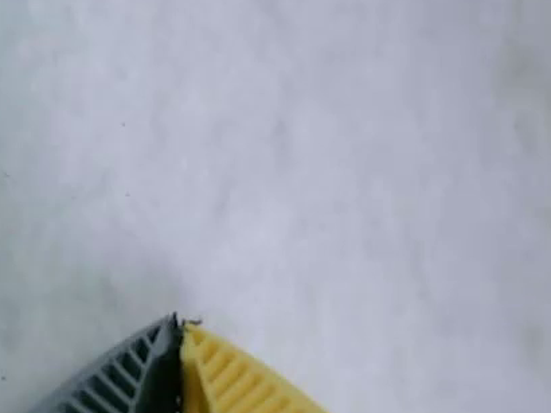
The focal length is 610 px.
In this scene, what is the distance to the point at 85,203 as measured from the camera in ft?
0.465

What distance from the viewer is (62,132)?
5.71 inches

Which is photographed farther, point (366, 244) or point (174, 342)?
point (366, 244)

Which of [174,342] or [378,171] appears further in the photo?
[378,171]

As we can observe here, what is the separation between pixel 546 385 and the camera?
0.135 meters

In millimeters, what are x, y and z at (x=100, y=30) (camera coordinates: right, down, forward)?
(-43, -43, 150)

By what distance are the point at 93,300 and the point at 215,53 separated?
6.6cm

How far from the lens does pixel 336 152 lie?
14.4cm

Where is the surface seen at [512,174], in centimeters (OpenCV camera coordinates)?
(5.3, -0.7, 14.3)

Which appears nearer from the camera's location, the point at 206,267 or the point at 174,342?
the point at 174,342

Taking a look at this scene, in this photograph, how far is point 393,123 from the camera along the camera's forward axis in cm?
14.5

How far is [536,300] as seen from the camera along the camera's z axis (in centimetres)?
13.8

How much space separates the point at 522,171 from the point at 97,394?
0.104 meters

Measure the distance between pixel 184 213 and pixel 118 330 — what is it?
3.1 cm

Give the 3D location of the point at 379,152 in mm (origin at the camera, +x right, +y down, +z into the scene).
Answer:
(24, -12, 144)

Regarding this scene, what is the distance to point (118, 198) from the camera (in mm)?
142

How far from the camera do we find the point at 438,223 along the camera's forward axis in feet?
0.463

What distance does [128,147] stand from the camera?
144 millimetres

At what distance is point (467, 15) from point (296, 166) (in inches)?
2.11

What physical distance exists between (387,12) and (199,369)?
9.5 cm

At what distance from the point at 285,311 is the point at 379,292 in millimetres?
22
